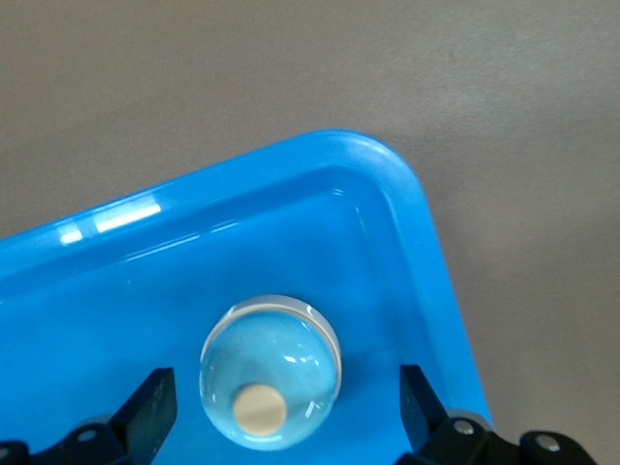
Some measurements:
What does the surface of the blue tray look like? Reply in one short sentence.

It is smooth and glossy, with bright reflections along its rim.

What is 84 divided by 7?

It is 12

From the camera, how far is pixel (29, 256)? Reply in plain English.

In camera coordinates, pixel (29, 256) has a depth of 15.1 centimeters.

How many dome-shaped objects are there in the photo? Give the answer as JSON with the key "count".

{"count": 1}

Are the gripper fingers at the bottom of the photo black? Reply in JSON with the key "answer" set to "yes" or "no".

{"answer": "yes"}

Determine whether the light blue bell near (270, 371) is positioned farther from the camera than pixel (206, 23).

Nope.

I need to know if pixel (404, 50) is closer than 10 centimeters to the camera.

Nope.

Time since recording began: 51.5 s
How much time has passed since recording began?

51.5 seconds

